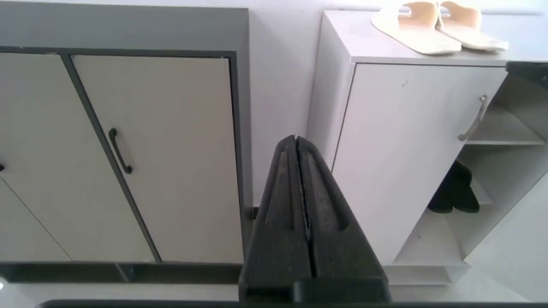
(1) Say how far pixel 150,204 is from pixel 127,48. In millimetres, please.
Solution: about 374 mm
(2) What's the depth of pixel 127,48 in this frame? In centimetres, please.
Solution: about 43.6 cm
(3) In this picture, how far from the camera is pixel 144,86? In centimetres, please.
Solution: about 47.4 cm
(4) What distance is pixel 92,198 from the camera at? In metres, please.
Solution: about 0.658 m
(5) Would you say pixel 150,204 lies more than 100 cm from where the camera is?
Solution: no
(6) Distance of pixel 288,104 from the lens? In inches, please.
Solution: about 33.1 in
